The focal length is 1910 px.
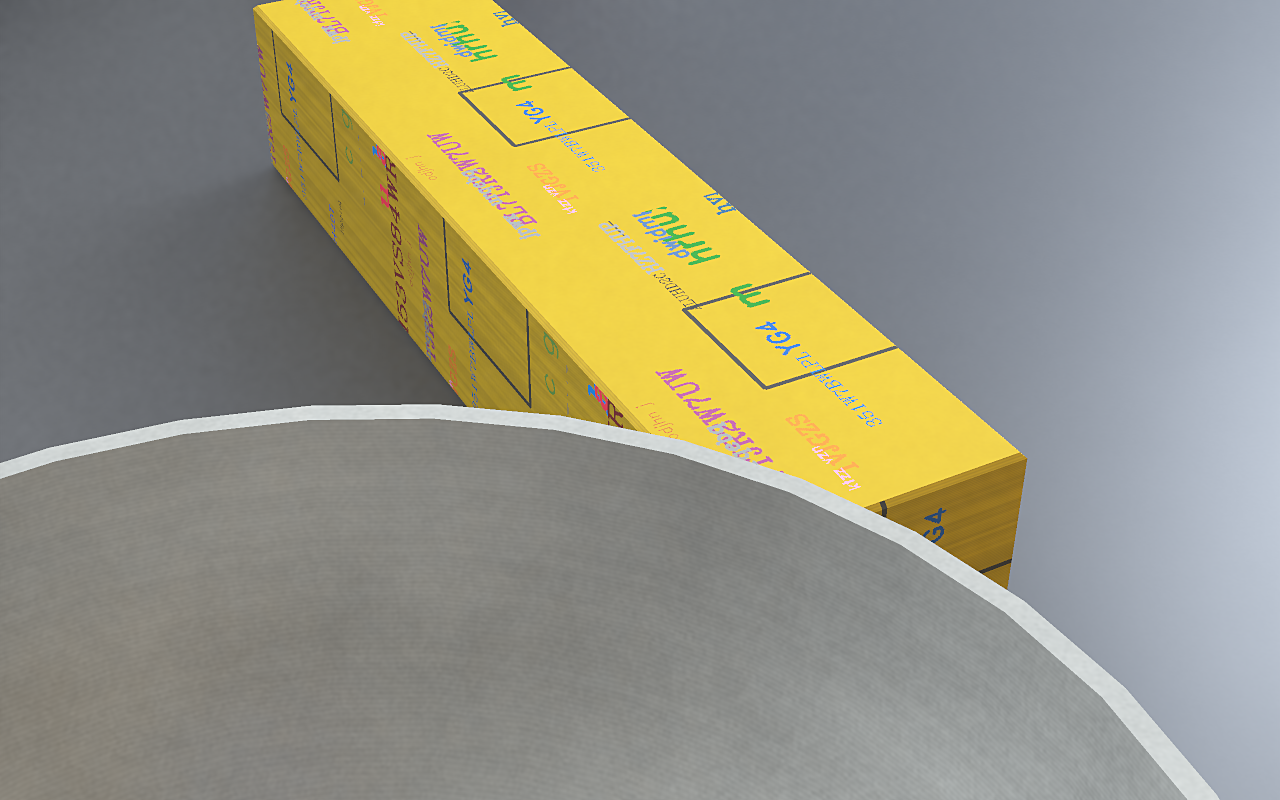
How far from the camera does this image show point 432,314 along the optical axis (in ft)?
1.113

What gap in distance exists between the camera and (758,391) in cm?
27.7

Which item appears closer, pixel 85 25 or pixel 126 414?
pixel 126 414

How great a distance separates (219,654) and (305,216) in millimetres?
170

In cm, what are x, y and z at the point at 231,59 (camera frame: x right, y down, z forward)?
(-9.7, -8.1, 45.3)

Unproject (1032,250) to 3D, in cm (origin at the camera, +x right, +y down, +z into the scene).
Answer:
(7.9, -3.0, 38.3)

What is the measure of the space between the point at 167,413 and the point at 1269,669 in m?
0.188

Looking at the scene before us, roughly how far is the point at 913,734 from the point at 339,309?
7.09 inches

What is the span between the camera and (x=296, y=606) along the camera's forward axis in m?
0.240

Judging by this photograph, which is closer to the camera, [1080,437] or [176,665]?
[176,665]

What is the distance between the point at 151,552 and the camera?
23.4cm

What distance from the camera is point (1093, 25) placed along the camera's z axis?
1.545 ft

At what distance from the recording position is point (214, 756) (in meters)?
0.238

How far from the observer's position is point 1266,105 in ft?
1.429

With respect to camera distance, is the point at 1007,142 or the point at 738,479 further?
the point at 1007,142

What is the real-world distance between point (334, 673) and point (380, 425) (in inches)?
1.30

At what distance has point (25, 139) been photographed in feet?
1.376

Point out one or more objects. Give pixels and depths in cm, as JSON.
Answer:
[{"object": "box", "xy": [602, 266], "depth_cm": 30.6}]
